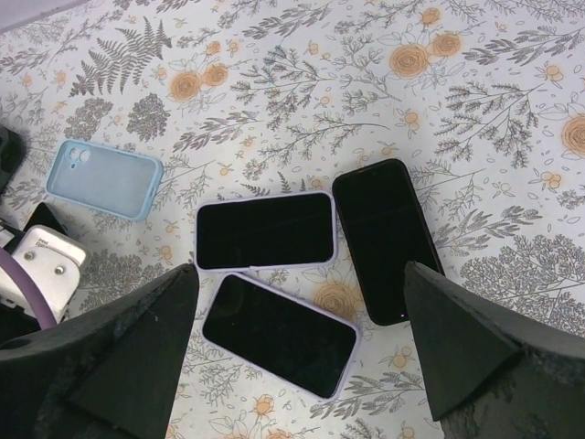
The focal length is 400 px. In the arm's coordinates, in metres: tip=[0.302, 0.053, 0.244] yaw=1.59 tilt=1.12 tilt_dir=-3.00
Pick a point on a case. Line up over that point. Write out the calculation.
Case: pixel (102, 177)
Going straight down, the gripper lands at: (363, 299)
Gap right in the image: about -0.304 m
Gap up in the image: about 0.148 m
Image right, in the arm's axes = (cos(yaw), sin(yaw)) = (cos(1.59), sin(1.59)) = (-0.019, 1.000)
Image up, in the arm's axes = (-sin(yaw), cos(yaw)) = (-1.000, -0.019)
Move = gap right * image right + gap up * image up = -0.304 * (-0.019, 1.000) + 0.148 * (-1.000, -0.019) = (-0.142, -0.307) m
Goal = tip + move = (0.302, 0.053) + (-0.142, -0.307) = (0.160, -0.254) m
Distance to move = sqrt((-0.142)^2 + (-0.307)^2) = 0.338 m
Lined up already (within 0.02 m)? 0.338 >= 0.02, so no
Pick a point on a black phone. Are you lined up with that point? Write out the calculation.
Black phone: pixel (377, 201)
Going straight down, the gripper lands at: (363, 299)
Gap right in the image: about 0.018 m
Gap up in the image: about 0.092 m
Image right, in the arm's axes = (cos(yaw), sin(yaw)) = (cos(1.59), sin(1.59)) = (-0.019, 1.000)
Image up, in the arm's axes = (-sin(yaw), cos(yaw)) = (-1.000, -0.019)
Move = gap right * image right + gap up * image up = 0.018 * (-0.019, 1.000) + 0.092 * (-1.000, -0.019) = (-0.092, 0.016) m
Goal = tip + move = (0.302, 0.053) + (-0.092, 0.016) = (0.210, 0.069) m
Distance to move = sqrt((-0.092)^2 + 0.016^2) = 0.093 m
Lined up (within 0.02 m)? 0.093 >= 0.02, so no
